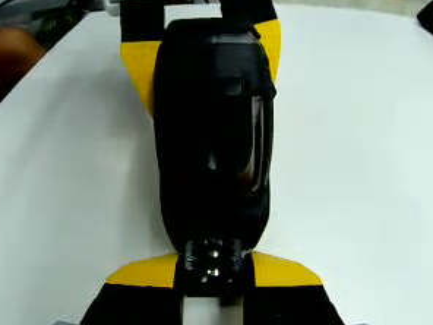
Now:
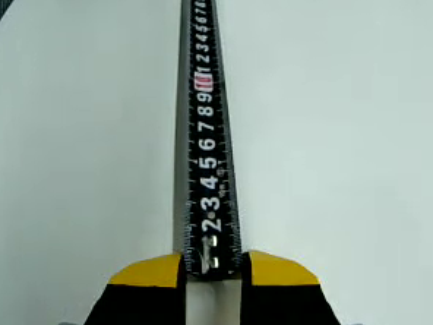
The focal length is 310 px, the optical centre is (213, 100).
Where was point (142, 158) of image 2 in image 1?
out of view
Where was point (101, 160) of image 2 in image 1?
out of view
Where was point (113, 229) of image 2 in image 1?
out of view
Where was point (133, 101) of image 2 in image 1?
out of view
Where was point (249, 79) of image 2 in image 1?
out of view
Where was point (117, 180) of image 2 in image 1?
out of view
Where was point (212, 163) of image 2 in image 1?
out of view
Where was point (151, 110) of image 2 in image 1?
out of view
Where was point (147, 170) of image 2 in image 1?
out of view
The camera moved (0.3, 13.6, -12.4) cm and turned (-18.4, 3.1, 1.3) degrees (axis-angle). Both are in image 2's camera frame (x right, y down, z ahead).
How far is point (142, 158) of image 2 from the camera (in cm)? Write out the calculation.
In image 1: out of view, so can't triangulate
Estimated depth ≈ 16.1 cm
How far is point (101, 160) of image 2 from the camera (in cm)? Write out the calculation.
In image 1: out of view, so can't triangulate
Estimated depth ≈ 15.9 cm
